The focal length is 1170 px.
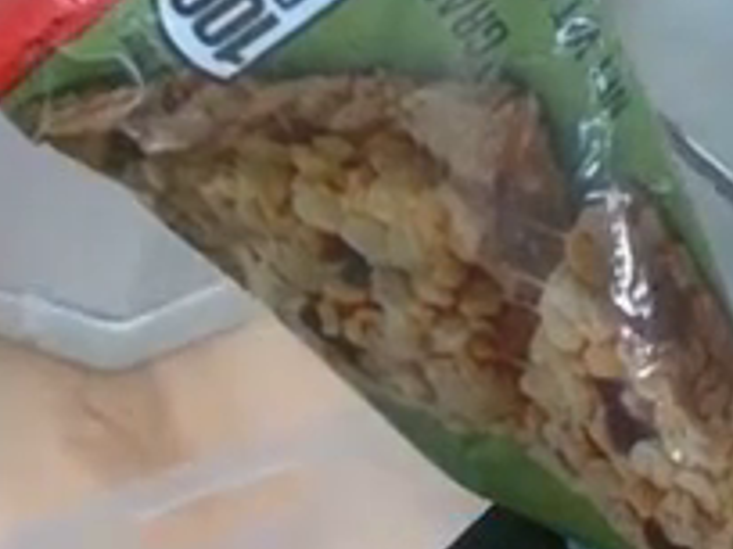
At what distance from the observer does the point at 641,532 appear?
8.0 cm

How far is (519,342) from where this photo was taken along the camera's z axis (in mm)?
80

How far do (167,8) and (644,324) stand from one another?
38 mm

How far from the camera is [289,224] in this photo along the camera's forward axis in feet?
0.263

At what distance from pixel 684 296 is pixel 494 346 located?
1.4 centimetres

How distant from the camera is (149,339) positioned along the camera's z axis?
1.614 feet

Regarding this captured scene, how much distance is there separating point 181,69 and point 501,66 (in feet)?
0.068

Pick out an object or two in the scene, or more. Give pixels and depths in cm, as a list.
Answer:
- red-and-green foil-wrapped granola bar [440,199]: 7.9 cm

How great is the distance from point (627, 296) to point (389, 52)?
23mm

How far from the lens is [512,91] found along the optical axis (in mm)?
79

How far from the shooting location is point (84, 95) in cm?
7.7

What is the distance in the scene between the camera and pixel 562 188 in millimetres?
80

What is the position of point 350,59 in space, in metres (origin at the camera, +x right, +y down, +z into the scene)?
(-0.001, -0.014, 0.077)

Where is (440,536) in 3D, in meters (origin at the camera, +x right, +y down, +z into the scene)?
(0.029, 0.097, 0.430)

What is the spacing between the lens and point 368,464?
45.4 cm
